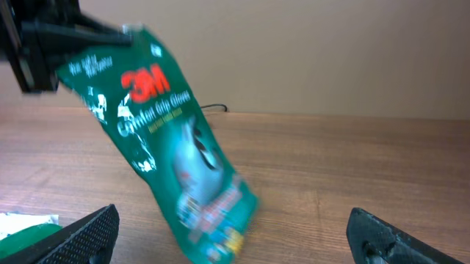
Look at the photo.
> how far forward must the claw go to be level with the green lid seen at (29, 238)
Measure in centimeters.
7.0
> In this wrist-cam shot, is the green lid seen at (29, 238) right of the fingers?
no
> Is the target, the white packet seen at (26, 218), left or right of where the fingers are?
left
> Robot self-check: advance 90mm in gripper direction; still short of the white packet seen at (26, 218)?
yes
